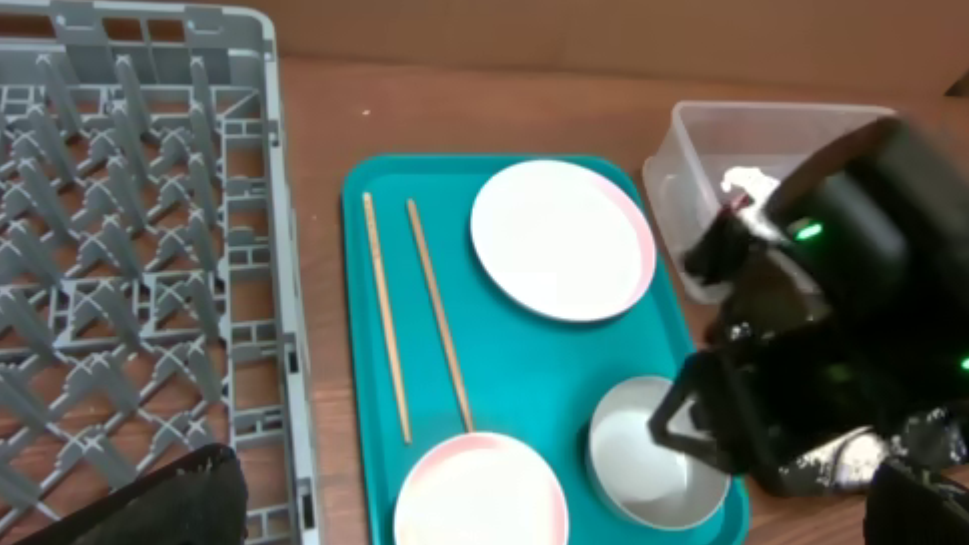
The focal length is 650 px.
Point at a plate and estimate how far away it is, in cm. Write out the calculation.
Pixel: (563, 241)
Endpoints: (473, 211), (654, 271)
Apparent size = √((654 - 473)² + (271 - 211)²) = 191 px
Real size ≈ 18.7 cm
Depth = focal length · real size / apparent size = 650 · 18.7 / 191 = 63.6 cm
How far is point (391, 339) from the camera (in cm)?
53.9
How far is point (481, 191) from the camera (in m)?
0.630
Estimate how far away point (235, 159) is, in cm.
58.6
